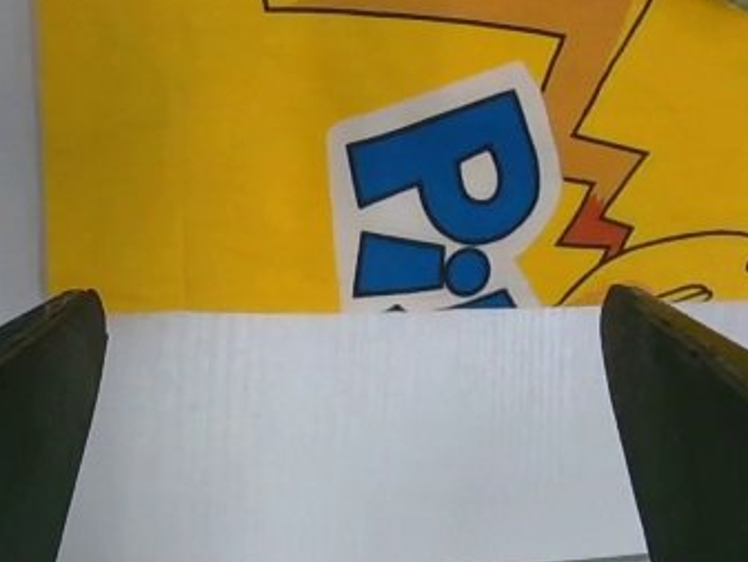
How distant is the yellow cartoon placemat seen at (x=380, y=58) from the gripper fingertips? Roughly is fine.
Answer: about 16 centimetres
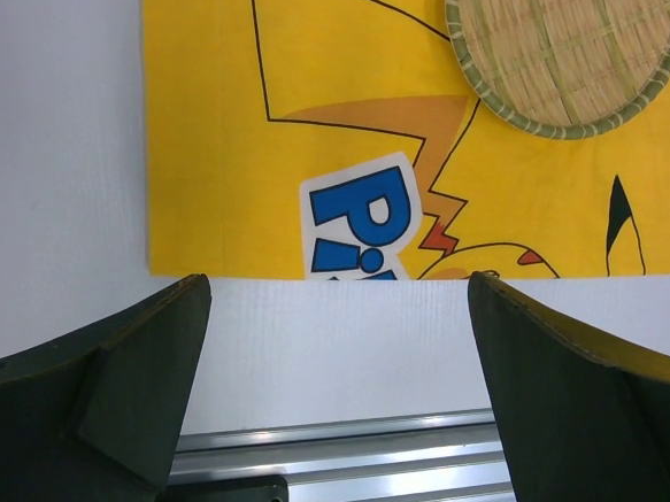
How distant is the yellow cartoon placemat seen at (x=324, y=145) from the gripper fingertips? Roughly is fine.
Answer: about 16 centimetres
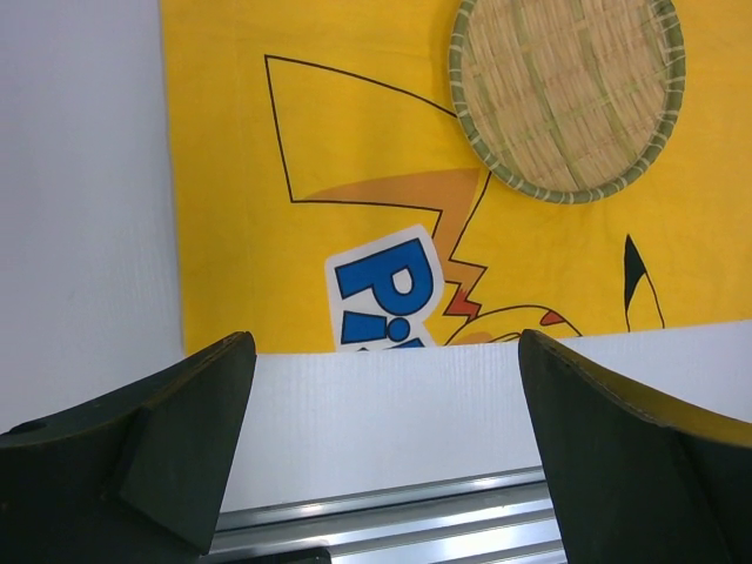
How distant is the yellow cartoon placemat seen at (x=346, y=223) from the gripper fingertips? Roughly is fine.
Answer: about 17 centimetres
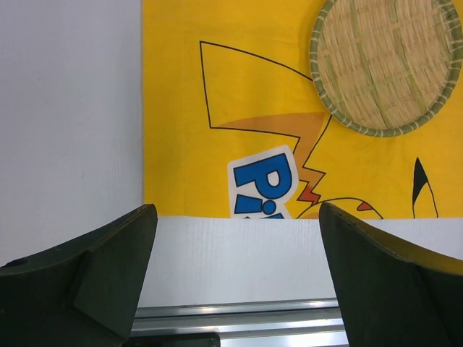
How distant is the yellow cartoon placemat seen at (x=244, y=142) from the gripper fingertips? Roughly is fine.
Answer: about 18 centimetres
